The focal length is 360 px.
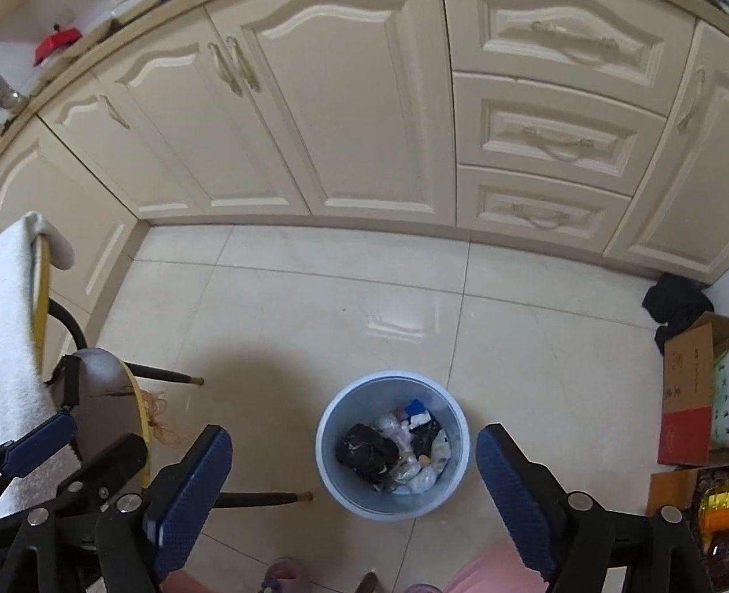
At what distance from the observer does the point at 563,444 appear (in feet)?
2.173

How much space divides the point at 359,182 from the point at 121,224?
962 millimetres

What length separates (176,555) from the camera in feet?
0.199

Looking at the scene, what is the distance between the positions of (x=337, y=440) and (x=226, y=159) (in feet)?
2.361

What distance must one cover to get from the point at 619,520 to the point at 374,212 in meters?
0.888

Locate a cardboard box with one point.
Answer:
(689, 391)

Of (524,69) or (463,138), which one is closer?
(524,69)

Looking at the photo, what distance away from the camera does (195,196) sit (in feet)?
3.329

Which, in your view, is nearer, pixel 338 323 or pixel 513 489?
pixel 513 489

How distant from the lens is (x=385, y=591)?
0.579 metres

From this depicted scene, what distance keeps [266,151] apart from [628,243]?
890 mm

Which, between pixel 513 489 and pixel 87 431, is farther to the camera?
pixel 87 431

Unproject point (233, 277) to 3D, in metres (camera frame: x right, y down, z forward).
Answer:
(-0.395, -0.061, 1.039)

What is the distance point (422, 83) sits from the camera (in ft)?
1.730

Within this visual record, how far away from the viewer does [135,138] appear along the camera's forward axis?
0.775 meters

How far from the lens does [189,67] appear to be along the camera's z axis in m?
0.554

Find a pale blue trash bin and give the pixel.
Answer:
(388, 507)

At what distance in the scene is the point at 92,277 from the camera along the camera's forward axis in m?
1.024

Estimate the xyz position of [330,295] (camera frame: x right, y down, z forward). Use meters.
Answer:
(-0.090, -0.002, 0.942)
